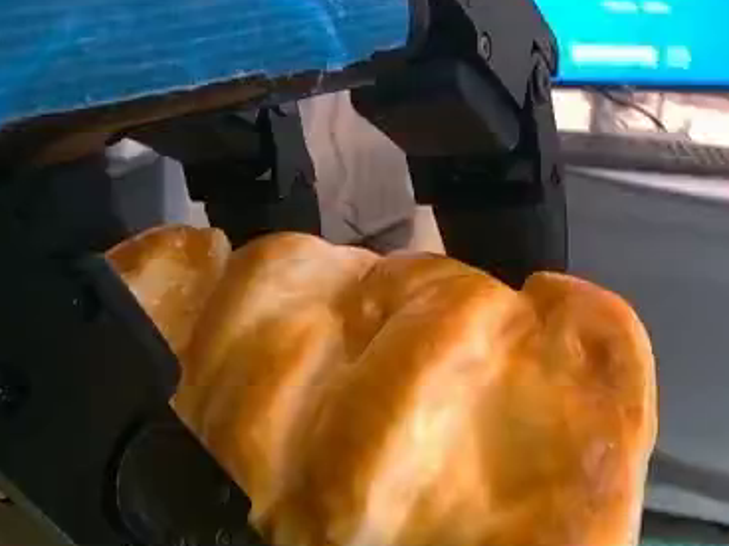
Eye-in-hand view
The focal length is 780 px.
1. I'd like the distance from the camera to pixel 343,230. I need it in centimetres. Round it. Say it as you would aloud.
Two hundred seventy-four centimetres.
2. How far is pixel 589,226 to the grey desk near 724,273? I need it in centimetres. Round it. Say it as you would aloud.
Seventeen centimetres.
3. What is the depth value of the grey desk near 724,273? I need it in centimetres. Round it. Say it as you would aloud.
Ninety-two centimetres.
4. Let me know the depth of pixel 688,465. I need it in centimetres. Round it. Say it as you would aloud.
One hundred five centimetres.
